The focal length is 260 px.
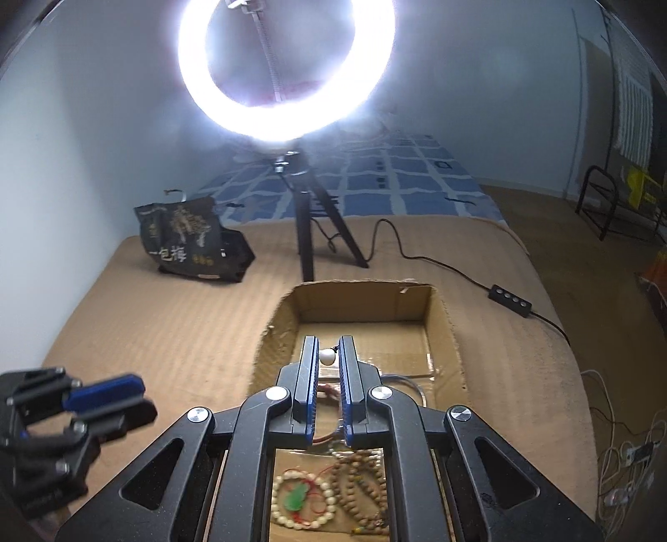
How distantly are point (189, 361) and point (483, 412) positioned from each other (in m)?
0.354

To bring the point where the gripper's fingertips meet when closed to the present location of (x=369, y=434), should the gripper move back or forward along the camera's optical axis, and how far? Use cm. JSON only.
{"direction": "back", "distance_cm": 6.3}

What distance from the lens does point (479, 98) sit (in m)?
1.014

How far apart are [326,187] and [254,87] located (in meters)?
0.478

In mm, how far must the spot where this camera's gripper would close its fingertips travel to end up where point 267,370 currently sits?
125

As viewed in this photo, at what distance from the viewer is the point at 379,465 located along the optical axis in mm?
172

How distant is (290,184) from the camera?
0.318 metres

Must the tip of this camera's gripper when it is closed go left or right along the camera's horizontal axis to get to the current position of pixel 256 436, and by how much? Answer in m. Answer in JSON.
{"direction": "left", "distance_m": 0.021}

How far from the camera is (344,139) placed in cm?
93.3

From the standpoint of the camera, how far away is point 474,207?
0.519 metres

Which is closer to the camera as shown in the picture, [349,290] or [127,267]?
[349,290]

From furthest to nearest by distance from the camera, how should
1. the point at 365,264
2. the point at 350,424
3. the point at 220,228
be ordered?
1. the point at 365,264
2. the point at 220,228
3. the point at 350,424

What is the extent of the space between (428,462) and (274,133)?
30.3 cm

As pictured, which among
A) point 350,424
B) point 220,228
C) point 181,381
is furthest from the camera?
point 220,228

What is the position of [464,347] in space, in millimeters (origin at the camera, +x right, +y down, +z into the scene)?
(159, 82, 262)

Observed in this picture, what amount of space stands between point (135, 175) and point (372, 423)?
2.850 feet

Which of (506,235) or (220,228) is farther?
(506,235)

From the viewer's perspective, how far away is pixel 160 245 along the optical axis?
408 millimetres

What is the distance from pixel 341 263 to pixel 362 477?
0.307 meters

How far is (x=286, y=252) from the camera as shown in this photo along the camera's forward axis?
447 mm

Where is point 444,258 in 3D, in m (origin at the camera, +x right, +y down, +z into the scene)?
(0.188, -0.030, 0.386)

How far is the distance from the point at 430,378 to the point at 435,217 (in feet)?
1.157

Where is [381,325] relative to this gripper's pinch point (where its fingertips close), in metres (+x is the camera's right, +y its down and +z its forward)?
(0.062, 0.021, 0.169)

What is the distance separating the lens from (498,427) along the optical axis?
0.183 meters

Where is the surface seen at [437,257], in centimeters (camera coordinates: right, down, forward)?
(17.8, -3.2, 39.0)

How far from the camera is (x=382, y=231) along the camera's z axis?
46.2 cm

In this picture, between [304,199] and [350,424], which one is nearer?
[350,424]
